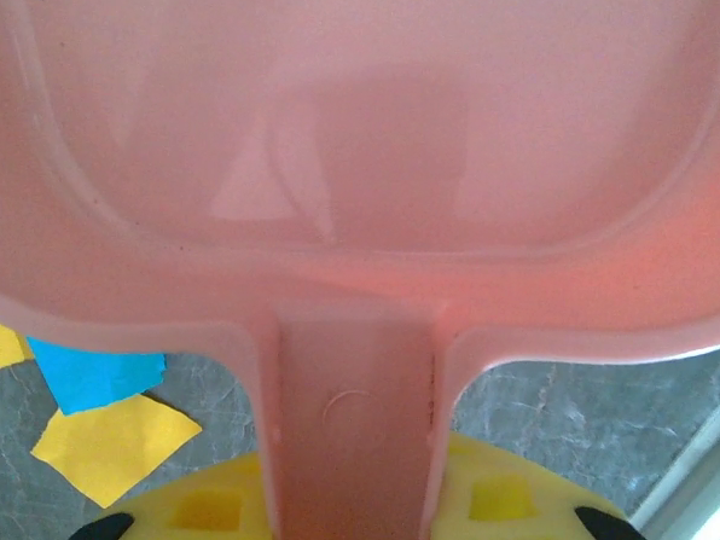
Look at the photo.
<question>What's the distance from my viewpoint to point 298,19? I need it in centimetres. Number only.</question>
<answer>7.8</answer>
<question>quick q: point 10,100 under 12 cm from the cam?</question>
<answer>Yes.</answer>
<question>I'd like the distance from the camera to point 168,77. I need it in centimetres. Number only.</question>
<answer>8.1</answer>
